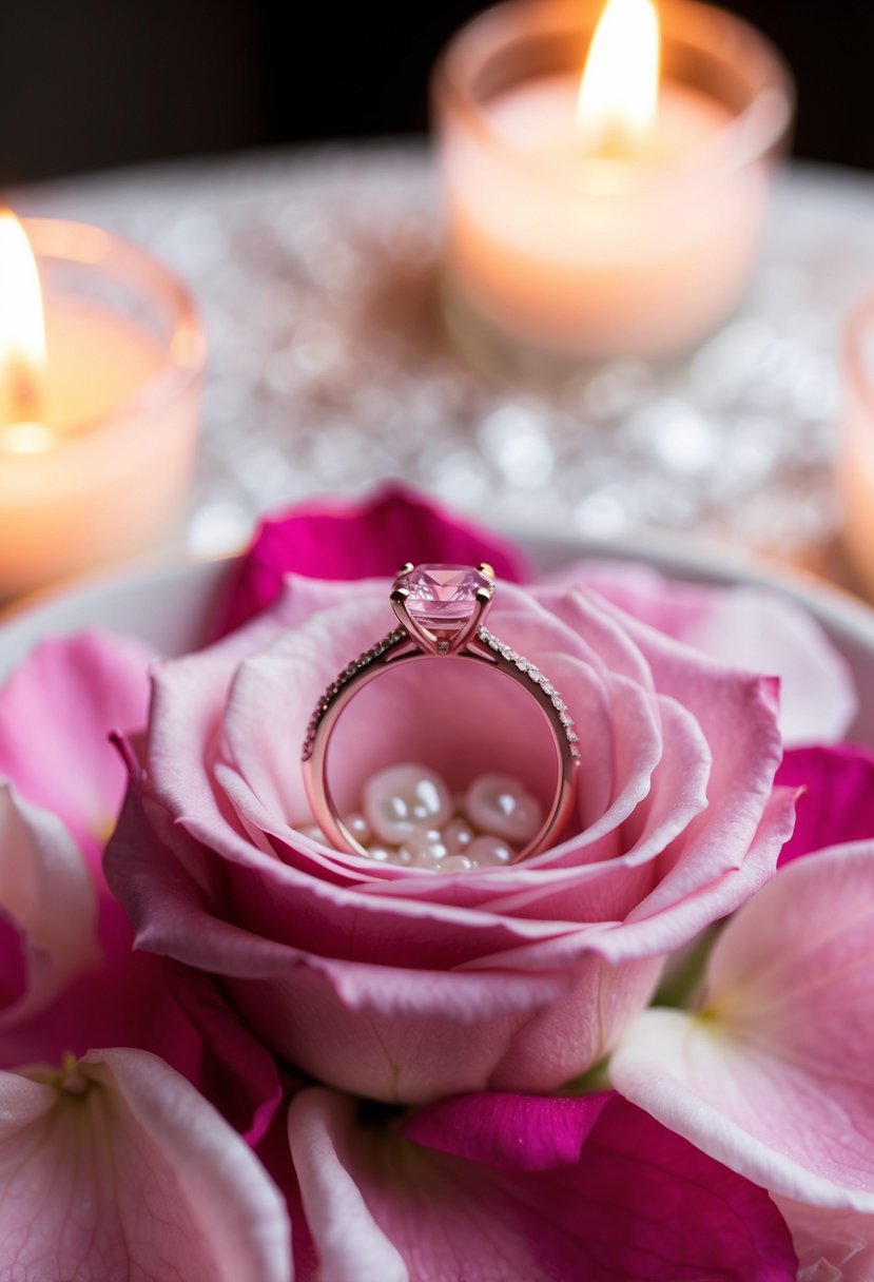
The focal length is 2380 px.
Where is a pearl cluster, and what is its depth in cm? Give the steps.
Location: (442, 819)
Edges: (309, 830), (542, 822)
Size in pixels = sqrt((542 - 309)**2 + (830 - 822)**2) = 233 px
Actual size ~ 1.9 cm
Distance from the camera = focal length * actual size / size in pixels = 2380 * 1.9 / 233 = 19.4 cm
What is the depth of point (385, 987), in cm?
16.5
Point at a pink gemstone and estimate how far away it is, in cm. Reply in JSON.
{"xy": [442, 595], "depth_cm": 17.8}
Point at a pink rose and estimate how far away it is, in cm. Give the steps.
Location: (420, 931)
Edges: (107, 870), (789, 813)
Size in pixels = sqrt((789 - 107)**2 + (870 - 813)**2) = 684 px
Actual size ~ 5.1 cm
Distance from the camera = focal length * actual size / size in pixels = 2380 * 5.1 / 684 = 17.7 cm
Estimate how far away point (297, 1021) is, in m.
0.18
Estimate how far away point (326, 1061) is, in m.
0.18
